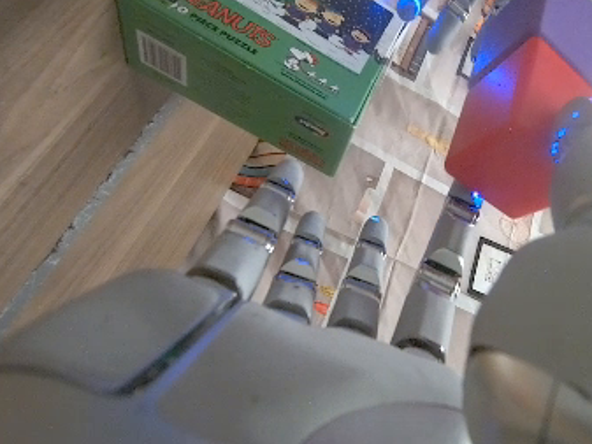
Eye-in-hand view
Q: Looking at this photo, would you say the toy seen at (x=531, y=65) is nearer to the camera than pixel (x=109, y=272)? Return a boolean.
A: True
Q: For the package seen at (x=257, y=34) and pixel (x=192, y=107), which is farther from the camera?
A: Pixel (x=192, y=107)
Q: Estimate the distance from the camera to pixel (x=357, y=90). (Unit: centimeters)
A: 27.0 centimeters
Q: Let me know whether pixel (x=58, y=251) is farther from the camera than 20 centimeters. Return a boolean.
A: True
